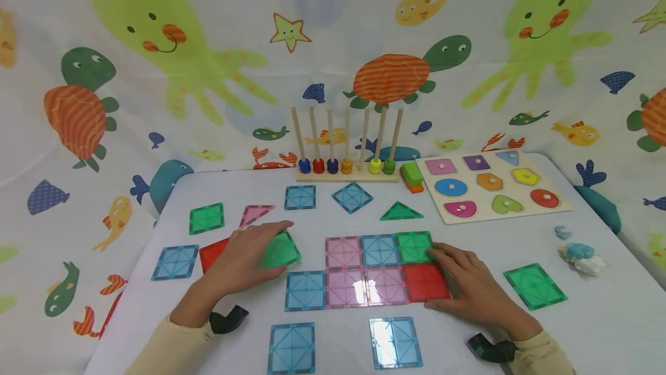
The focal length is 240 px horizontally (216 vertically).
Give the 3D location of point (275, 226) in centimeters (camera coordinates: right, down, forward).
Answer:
(-11.3, 7.6, 43.4)

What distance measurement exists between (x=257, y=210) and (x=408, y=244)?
352 mm

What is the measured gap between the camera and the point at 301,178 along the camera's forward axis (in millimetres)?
636

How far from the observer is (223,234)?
54.5 centimetres

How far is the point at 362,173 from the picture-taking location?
638mm

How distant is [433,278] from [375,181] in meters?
0.28

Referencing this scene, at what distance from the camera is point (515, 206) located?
0.55 m

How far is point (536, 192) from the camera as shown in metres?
0.58

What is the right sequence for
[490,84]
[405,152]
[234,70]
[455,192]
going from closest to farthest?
[234,70] < [490,84] < [455,192] < [405,152]

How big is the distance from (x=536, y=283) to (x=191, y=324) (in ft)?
1.91

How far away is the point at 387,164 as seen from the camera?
1.981ft

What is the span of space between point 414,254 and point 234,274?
1.106 ft

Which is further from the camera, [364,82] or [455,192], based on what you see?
[455,192]

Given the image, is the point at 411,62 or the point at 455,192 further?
the point at 455,192

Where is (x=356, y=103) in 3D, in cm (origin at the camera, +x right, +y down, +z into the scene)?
(3.8, -19.7, 51.0)

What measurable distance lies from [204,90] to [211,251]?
362 millimetres

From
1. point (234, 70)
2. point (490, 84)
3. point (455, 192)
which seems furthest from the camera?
point (455, 192)

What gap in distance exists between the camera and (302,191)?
61.1 cm

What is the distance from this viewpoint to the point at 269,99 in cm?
48.8

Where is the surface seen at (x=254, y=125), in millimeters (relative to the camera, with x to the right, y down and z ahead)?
(-188, -157, 544)

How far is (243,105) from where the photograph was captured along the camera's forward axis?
49.7 centimetres

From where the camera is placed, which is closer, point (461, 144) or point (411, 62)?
point (411, 62)

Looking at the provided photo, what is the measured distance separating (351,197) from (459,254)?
0.870ft
